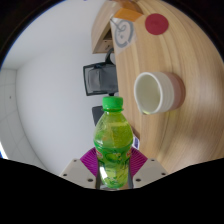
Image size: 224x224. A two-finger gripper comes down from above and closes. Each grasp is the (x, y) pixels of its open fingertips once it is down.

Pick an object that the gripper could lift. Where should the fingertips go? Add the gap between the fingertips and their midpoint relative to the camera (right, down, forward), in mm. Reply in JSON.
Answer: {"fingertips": [[153, 68], [160, 116]], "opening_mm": 90, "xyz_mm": [83, -35, 140]}

